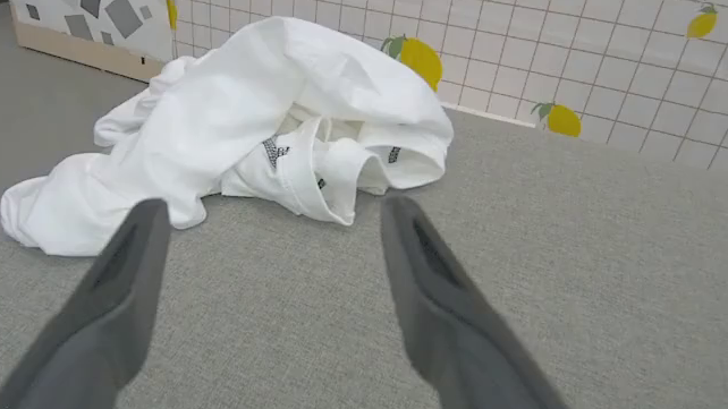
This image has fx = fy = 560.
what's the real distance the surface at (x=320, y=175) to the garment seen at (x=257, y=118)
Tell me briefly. Estimated: 6.2 cm.
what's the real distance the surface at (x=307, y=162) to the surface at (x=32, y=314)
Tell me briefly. Estimated: 17.6 cm.
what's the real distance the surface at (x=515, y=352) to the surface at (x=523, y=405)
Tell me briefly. Estimated: 0.8 cm.
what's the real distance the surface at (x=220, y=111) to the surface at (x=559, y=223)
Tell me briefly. Estimated: 22.9 cm.
